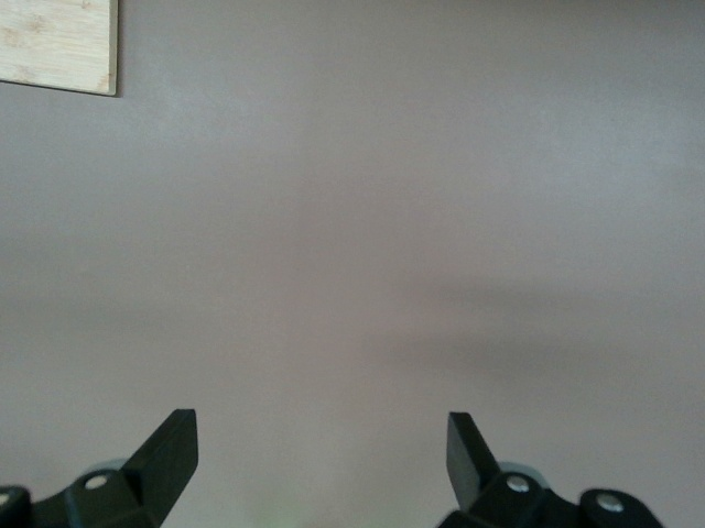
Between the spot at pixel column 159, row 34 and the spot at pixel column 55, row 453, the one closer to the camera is the spot at pixel column 159, row 34.
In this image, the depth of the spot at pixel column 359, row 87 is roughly 51.9 cm.
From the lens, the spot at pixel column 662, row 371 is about 59.3 cm away.
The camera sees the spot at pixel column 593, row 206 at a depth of 55.0 cm.
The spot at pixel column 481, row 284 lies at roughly 57.0 cm from the camera.
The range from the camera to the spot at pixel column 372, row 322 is 58.0 cm.
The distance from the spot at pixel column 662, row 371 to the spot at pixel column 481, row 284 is 29.1 cm.
